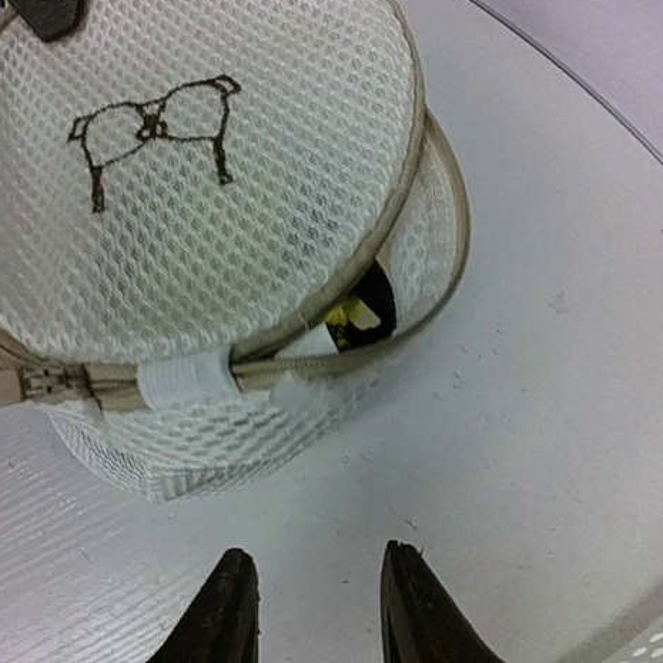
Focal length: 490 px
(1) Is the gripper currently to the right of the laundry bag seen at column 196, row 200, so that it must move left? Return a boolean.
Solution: true
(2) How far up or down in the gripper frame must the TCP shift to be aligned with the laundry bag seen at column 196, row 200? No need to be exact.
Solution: 2 in up
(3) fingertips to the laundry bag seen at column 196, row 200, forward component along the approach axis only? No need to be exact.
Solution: about 3 in
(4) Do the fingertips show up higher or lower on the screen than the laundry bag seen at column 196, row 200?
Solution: lower
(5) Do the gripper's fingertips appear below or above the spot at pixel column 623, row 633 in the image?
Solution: above
